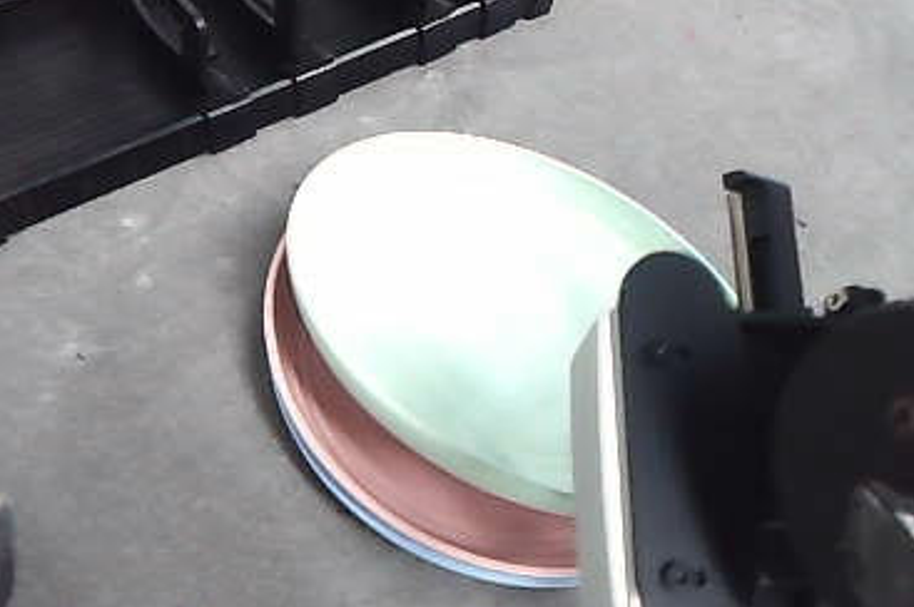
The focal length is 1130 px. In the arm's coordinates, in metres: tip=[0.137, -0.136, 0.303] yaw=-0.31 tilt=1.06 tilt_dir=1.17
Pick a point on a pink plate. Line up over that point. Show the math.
Pink plate: pixel (447, 521)
Where the gripper would land: below the image
Error right in the image ≈ 0.046 m
Error up in the image ≈ 0.134 m
Image right, in the arm's axes = (cos(yaw), sin(yaw)) = (cos(-0.31), sin(-0.31)) = (0.952, -0.305)
Image up, in the arm's axes = (-sin(yaw), cos(yaw)) = (0.305, 0.952)
Move = error right * image right + error up * image up = 0.046 * (0.952, -0.305) + 0.134 * (0.305, 0.952) = (0.085, 0.114) m
New position = tip + move = (0.137, -0.136) + (0.085, 0.114) = (0.222, -0.022) m
Distance to move = sqrt(0.085^2 + 0.114^2) = 0.142 m
Lined up already (within 0.02 m)? 0.142 >= 0.02, so no
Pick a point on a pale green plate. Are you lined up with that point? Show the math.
Pale green plate: pixel (457, 259)
Where the gripper would land: below the image
Error right in the image ≈ 0.047 m
Error up in the image ≈ 0.242 m
Image right, in the arm's axes = (cos(yaw), sin(yaw)) = (cos(-0.31), sin(-0.31)) = (0.952, -0.305)
Image up, in the arm's axes = (-sin(yaw), cos(yaw)) = (0.305, 0.952)
Move = error right * image right + error up * image up = 0.047 * (0.952, -0.305) + 0.242 * (0.305, 0.952) = (0.119, 0.216) m
New position = tip + move = (0.137, -0.136) + (0.119, 0.216) = (0.256, 0.080) m
Distance to move = sqrt(0.119^2 + 0.216^2) = 0.247 m
Lined up (within 0.02 m)? 0.247 >= 0.02, so no
